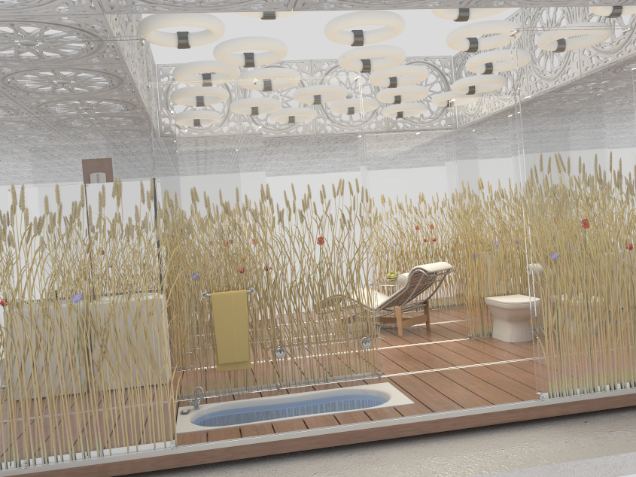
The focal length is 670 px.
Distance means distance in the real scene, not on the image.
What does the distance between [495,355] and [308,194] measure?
2375 millimetres

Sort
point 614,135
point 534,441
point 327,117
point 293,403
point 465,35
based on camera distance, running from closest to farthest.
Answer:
point 534,441
point 614,135
point 293,403
point 327,117
point 465,35

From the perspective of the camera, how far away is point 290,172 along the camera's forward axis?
560cm

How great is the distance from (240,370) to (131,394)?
1.46 m

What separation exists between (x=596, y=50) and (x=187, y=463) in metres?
3.97

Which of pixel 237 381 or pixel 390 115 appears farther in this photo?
pixel 390 115

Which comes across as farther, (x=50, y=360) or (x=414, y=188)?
(x=414, y=188)

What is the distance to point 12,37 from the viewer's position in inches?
181

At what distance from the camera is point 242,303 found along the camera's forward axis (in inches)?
215

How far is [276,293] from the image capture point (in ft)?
18.3

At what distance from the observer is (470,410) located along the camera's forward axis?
180 inches

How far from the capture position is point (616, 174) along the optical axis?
15.5 ft

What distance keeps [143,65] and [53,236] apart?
3.93ft

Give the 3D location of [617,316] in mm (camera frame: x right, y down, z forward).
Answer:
(2133, 554, 4743)

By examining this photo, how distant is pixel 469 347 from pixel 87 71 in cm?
452

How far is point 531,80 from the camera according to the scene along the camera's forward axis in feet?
15.2

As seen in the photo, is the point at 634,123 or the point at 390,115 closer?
the point at 634,123

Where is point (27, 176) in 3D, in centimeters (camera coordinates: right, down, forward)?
(-177, -38, 407)

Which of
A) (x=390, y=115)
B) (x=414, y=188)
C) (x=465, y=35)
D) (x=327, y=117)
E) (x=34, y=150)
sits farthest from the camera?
(x=390, y=115)

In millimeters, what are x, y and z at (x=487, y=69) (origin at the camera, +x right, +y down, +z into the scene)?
(1989, -1984, 7790)

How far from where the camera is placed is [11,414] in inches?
160

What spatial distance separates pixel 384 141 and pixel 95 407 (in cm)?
643

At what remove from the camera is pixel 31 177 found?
13.4 feet
